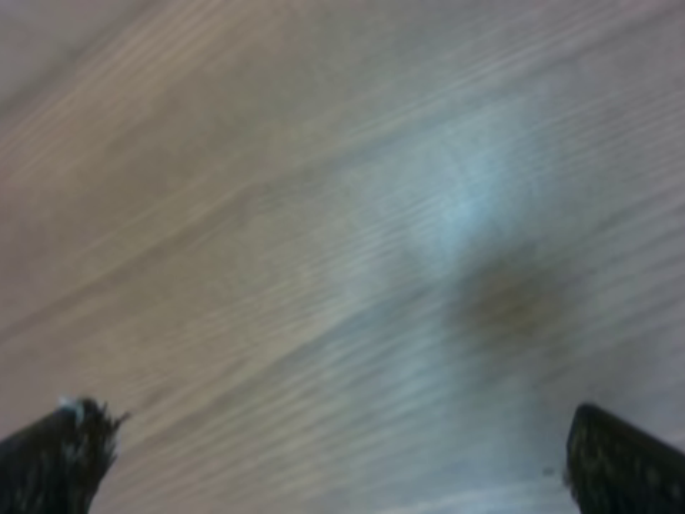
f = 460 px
Measured in 3D, the distance from the spot at pixel (137, 296) to the spot at pixel (527, 186) is 10.4in.
By my estimate, the spot at pixel (527, 186) is 9.9in from the camera.
The camera sees the spot at pixel (420, 334) at a depth of 10.6in.
Seen from the camera, the spot at pixel (263, 36) lies at a depth of 11.6in.
From the spot at pixel (612, 93) to the spot at pixel (341, 154) it is 5.9in.
